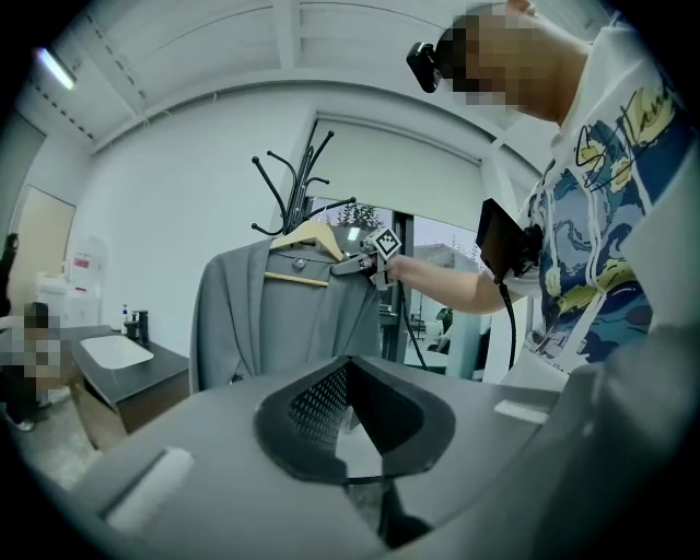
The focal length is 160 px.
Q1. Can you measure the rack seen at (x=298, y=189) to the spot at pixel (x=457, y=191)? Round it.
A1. 120 cm

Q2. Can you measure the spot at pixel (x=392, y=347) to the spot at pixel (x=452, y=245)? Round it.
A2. 90 cm

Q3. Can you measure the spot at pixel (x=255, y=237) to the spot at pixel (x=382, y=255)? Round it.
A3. 61 cm

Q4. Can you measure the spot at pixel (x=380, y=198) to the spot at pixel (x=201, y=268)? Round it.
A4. 109 cm

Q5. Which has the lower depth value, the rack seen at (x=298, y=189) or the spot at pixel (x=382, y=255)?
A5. The spot at pixel (x=382, y=255)

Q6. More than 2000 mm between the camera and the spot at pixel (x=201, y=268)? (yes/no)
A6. No

